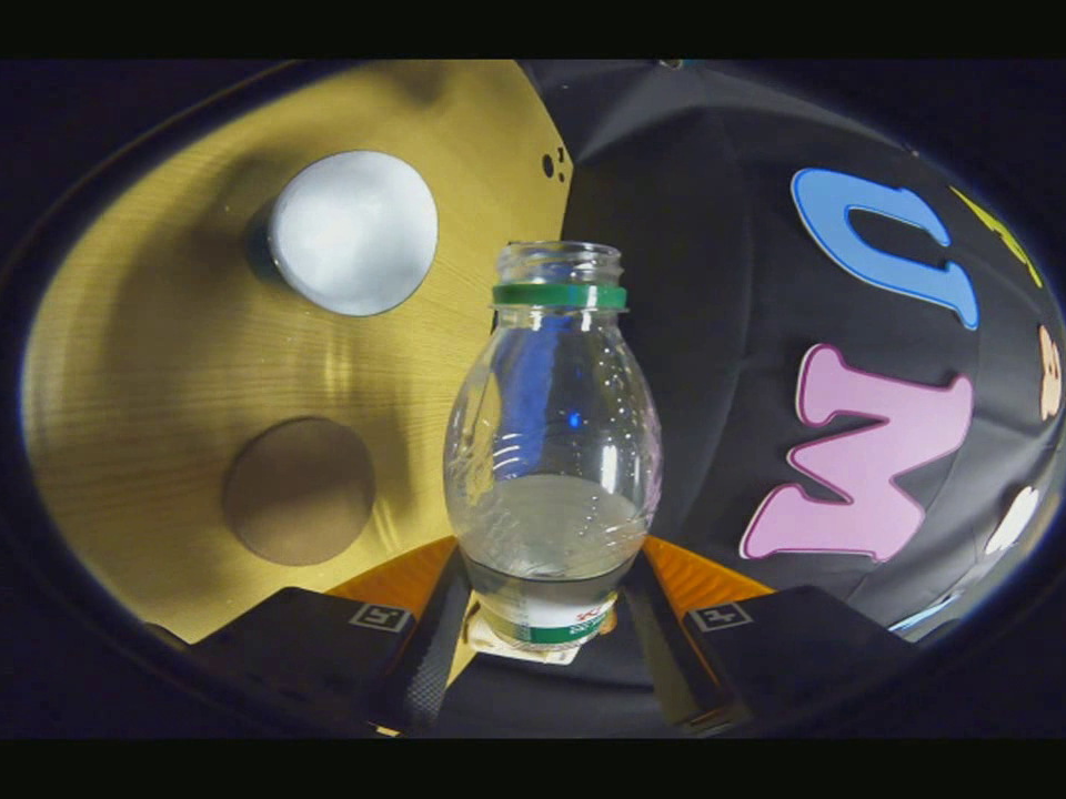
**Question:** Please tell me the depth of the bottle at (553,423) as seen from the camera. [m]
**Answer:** about 0.088 m

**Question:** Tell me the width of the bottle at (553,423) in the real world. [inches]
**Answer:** about 2.5 in

